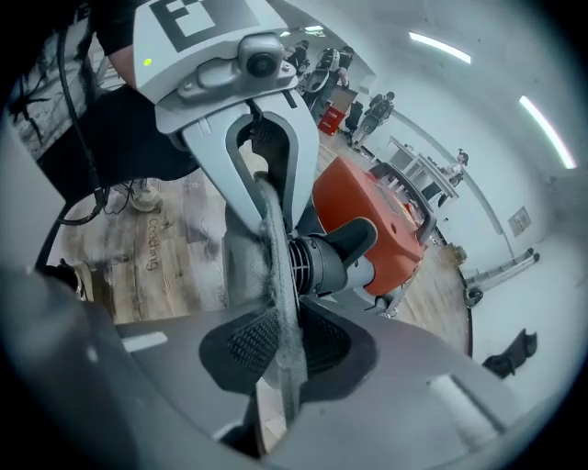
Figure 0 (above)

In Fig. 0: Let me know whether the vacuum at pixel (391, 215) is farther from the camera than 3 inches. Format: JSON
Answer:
{"result": true}
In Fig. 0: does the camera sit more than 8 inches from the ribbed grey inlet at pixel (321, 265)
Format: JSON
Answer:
{"result": false}
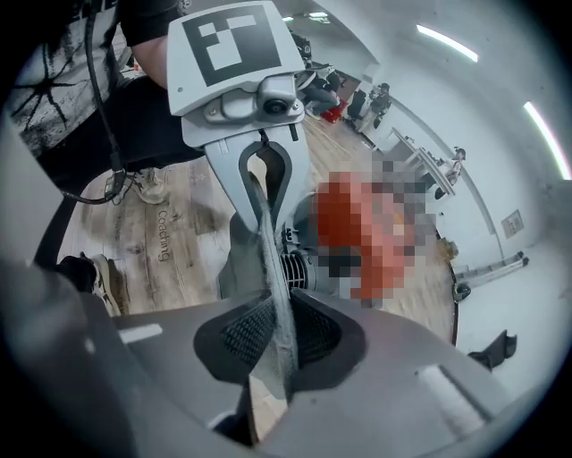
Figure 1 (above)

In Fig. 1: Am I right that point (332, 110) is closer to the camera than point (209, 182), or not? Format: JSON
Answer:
{"result": false}
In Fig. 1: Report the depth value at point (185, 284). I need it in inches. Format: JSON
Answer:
{"result_in": 14.8}
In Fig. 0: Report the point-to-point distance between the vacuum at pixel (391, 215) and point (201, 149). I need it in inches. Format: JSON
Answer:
{"result_in": 8.2}
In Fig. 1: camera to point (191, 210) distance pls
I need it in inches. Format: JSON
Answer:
{"result_in": 19.7}
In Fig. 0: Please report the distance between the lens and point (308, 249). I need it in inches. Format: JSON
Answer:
{"result_in": 4.6}
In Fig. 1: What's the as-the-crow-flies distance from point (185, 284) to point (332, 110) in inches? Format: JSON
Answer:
{"result_in": 138.8}
